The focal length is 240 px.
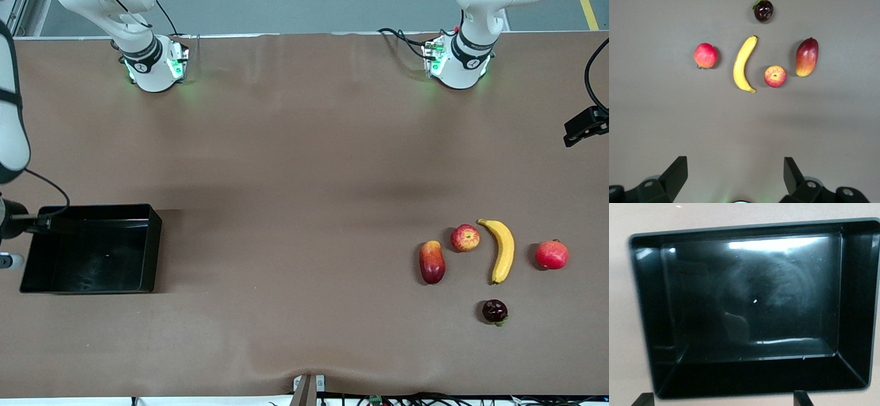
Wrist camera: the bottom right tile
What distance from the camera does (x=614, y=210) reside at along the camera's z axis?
0.384 m

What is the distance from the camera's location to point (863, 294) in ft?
1.151

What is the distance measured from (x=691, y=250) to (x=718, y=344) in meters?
0.172

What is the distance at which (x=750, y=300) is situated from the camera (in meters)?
0.417

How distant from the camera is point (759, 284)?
411mm

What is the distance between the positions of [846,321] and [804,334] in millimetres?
74

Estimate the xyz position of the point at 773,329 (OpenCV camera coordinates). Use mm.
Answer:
(52, 47, 429)

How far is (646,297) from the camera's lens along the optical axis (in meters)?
0.342

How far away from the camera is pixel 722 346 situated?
434 millimetres

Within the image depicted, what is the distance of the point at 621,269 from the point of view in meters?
0.405

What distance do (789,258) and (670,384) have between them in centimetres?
28.8

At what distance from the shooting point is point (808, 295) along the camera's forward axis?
0.416m

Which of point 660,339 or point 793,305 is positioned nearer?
point 660,339

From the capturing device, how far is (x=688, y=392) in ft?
1.185

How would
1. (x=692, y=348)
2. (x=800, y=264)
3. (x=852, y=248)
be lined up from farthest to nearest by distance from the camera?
1. (x=692, y=348)
2. (x=800, y=264)
3. (x=852, y=248)

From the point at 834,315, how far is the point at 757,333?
142 mm

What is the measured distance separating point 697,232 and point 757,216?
121 mm

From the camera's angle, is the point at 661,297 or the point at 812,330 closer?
the point at 661,297

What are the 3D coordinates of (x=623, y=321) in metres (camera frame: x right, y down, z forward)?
(-0.223, 0.033, 0.427)

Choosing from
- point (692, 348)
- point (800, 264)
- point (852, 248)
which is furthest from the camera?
point (692, 348)

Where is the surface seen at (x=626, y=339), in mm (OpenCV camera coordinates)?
(-221, 65, 435)

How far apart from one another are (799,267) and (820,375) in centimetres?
18.3

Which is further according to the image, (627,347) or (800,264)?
(627,347)
